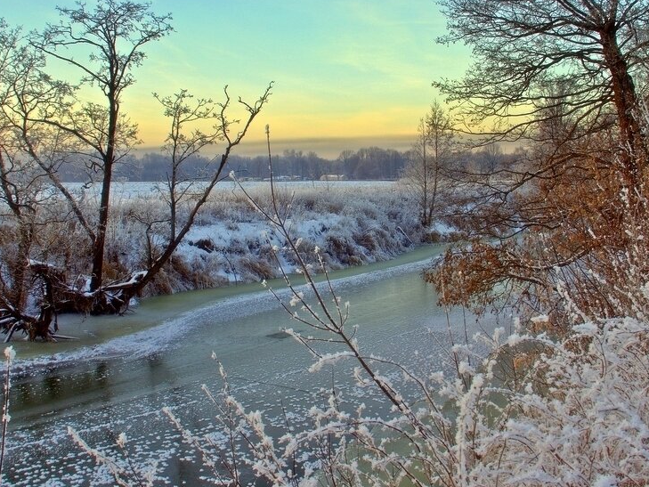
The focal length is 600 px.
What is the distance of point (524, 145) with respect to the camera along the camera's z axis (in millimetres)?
8698

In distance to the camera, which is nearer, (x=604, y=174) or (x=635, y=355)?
(x=635, y=355)

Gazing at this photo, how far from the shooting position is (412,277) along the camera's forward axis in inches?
551

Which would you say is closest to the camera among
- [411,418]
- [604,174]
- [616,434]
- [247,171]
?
[616,434]

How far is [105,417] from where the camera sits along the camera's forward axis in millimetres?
6422

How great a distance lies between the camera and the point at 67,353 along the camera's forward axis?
369 inches

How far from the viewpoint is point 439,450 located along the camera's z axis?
6.08 ft

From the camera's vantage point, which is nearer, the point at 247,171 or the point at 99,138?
the point at 247,171

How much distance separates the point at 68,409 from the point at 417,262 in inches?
441

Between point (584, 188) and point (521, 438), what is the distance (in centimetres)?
589

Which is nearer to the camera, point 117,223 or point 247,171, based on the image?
point 247,171

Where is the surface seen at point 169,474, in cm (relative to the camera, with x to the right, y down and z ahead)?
(-122, 183, 486)

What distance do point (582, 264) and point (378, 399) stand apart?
98.1 inches

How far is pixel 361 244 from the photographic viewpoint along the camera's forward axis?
17.7 metres

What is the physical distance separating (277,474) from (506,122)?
751cm

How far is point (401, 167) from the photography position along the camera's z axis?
17.3 metres

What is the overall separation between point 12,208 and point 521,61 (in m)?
8.47

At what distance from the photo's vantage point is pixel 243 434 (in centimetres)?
208

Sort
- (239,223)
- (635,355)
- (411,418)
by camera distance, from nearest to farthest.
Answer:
1. (411,418)
2. (635,355)
3. (239,223)

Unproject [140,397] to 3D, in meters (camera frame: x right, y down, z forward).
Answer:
(-2.11, 1.76, 7.02)

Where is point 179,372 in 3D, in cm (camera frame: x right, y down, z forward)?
(-187, 165, 785)

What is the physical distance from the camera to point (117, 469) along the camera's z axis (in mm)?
1910

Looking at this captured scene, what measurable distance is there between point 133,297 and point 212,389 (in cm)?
640
